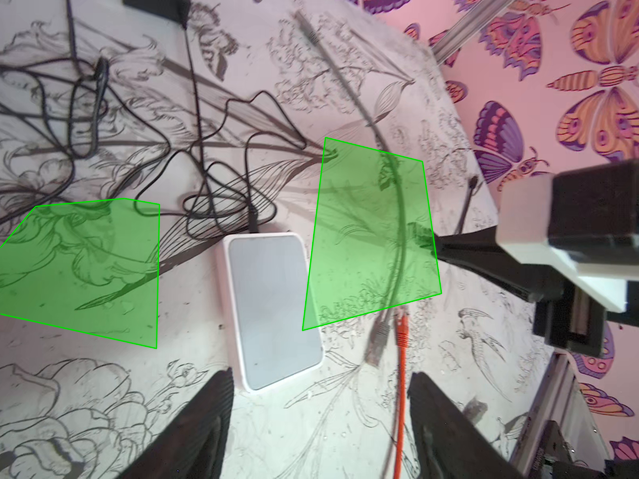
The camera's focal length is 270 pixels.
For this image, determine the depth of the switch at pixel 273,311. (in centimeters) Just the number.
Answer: 20.2
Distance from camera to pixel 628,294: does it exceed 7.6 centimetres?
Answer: Yes
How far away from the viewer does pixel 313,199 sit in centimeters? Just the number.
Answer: 28.5
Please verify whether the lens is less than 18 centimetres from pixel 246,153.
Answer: No
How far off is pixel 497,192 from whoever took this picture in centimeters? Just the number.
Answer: 64.8
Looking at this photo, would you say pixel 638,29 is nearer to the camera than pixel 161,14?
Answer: No
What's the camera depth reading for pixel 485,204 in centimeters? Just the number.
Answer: 57.7
